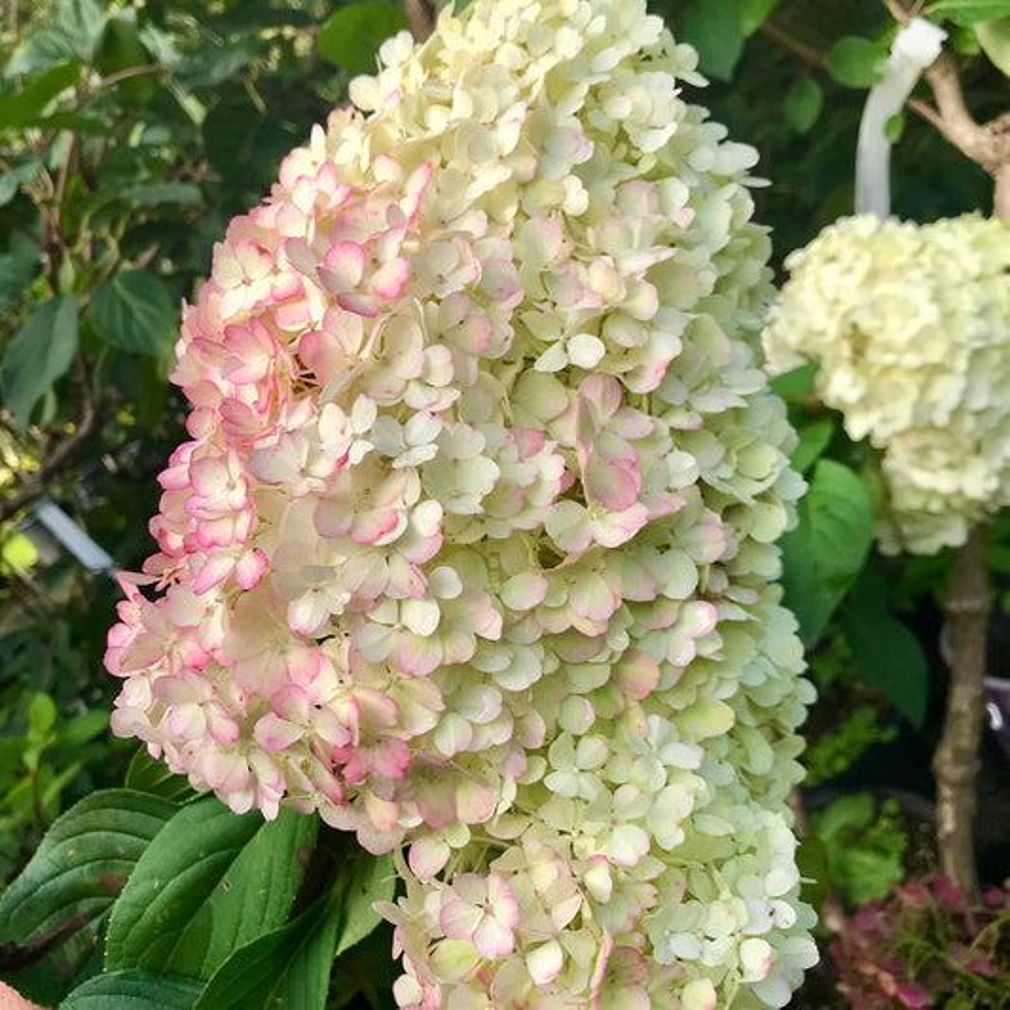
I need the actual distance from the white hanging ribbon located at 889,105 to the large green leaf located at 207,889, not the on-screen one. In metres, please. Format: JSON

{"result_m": 0.466}

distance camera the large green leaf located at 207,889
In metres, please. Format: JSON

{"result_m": 0.492}

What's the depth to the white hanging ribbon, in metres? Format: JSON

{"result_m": 0.686}

